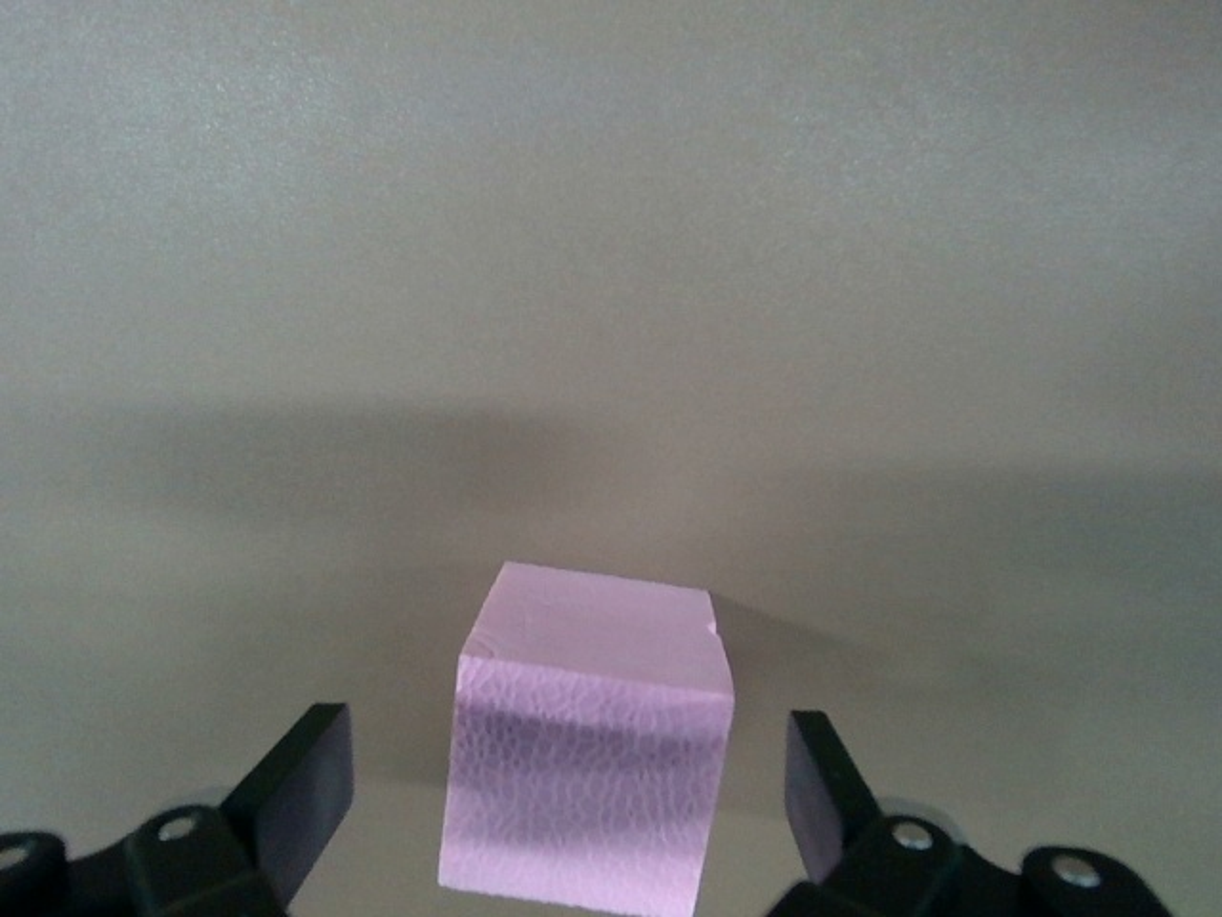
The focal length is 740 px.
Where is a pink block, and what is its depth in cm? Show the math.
Location: (596, 692)
Edges: (456, 721), (722, 761)
Size in pixels = √((722 − 456)² + (761 − 721)²) = 269 px
Real size ≈ 5.6 cm
Depth = focal length × real size / size in pixels = 740 × 5.6 / 269 = 15.4 cm
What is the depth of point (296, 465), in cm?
20.8
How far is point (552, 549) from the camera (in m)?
0.209
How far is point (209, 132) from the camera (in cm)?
18.9
